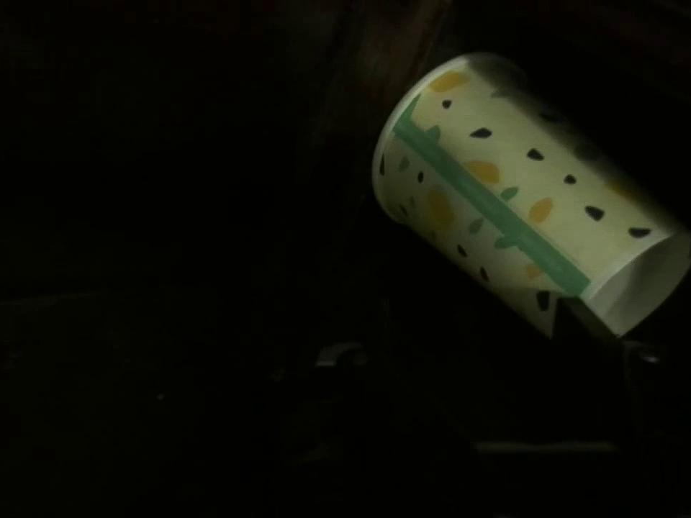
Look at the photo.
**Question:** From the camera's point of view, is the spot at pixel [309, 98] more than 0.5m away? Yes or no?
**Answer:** No.

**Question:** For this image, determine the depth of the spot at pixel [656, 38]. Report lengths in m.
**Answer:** 0.138m.

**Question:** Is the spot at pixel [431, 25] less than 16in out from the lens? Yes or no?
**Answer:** Yes.

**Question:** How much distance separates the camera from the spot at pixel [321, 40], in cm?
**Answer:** 19.0cm.

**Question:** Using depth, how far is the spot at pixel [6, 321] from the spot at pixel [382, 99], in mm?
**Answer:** 168mm.

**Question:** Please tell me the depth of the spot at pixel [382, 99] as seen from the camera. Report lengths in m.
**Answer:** 0.214m.

